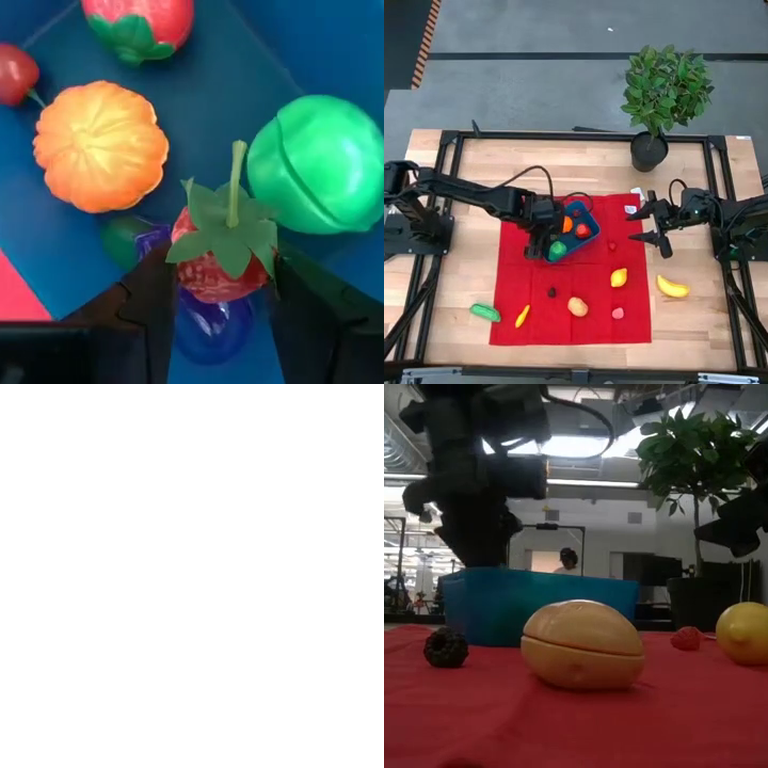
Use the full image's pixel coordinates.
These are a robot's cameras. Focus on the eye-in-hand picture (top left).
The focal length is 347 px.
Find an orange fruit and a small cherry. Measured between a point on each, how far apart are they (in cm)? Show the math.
Orange fruit: pixel (101, 146), depth ≈ 12.1 cm
Small cherry: pixel (8, 72), depth ≈ 13.8 cm
Difference across the image ≈ 5.3 cm
Depth difference = 13.8 − 12.1 = 1.7 cm
Straight-line distance = √(difference across the image² + depth difference²) = √(5.3² + 1.7²) = 5.6 cm
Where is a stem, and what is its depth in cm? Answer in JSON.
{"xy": [236, 184], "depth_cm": 9.8}
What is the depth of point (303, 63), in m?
0.142
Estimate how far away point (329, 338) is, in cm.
6.2
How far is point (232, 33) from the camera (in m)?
0.152
